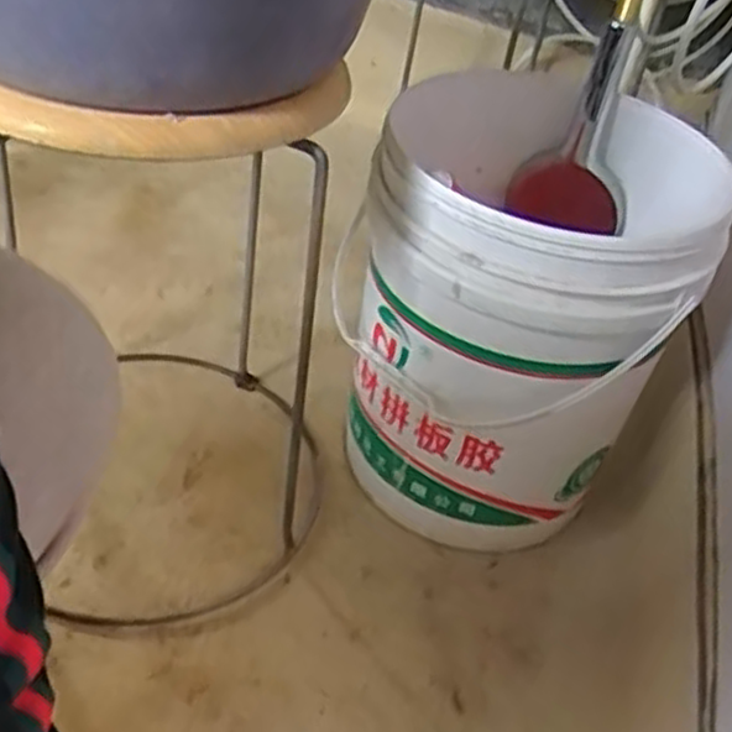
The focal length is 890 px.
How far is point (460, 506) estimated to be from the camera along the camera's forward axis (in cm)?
81.4

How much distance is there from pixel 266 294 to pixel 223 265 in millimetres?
97

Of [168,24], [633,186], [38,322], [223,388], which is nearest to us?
[38,322]

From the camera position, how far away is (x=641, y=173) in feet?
2.808

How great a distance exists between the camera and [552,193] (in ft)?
2.902

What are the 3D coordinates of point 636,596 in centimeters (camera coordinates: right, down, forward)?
(23.2, 19.8, 78.7)

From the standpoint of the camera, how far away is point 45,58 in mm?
478

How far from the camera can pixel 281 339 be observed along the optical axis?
1.046 meters

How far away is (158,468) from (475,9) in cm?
88.6

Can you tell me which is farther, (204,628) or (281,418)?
(281,418)

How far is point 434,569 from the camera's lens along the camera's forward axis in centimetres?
84.1

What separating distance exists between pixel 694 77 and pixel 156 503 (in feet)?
3.110

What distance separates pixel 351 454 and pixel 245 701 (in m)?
0.293

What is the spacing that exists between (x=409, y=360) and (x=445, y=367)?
0.034 meters

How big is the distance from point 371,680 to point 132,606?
21.3cm

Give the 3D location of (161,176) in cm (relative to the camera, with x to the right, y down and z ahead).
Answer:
(-30.4, -28.2, 130.0)

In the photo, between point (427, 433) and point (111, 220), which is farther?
point (111, 220)

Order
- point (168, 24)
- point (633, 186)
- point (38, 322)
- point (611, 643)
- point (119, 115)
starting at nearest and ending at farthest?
point (38, 322) → point (168, 24) → point (119, 115) → point (611, 643) → point (633, 186)

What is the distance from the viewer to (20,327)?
36.6 cm

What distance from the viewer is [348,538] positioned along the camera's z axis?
862 mm

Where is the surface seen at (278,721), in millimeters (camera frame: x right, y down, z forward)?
(-67, 270, 685)

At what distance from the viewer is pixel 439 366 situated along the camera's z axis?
74.1 cm

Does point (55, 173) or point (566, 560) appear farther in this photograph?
point (55, 173)
